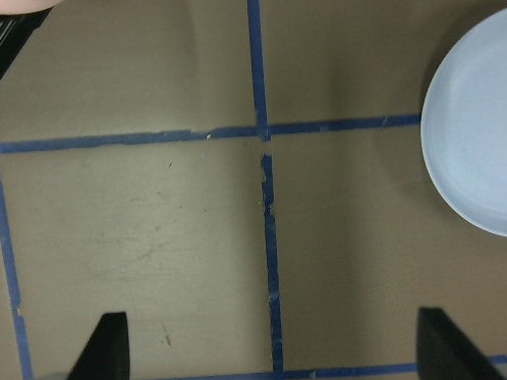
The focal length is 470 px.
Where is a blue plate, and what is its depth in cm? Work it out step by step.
Position in the image: (498, 114)
Edges: (487, 17), (487, 231)
Apparent size = 231 - 17 = 214 px
True size ≈ 18.0 cm
Distance from the camera = focal length × true size / apparent size = 470 × 18.0 / 214 = 39.5 cm
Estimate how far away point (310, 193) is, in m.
0.42
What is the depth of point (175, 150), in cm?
41.6
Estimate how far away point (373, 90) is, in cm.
40.8
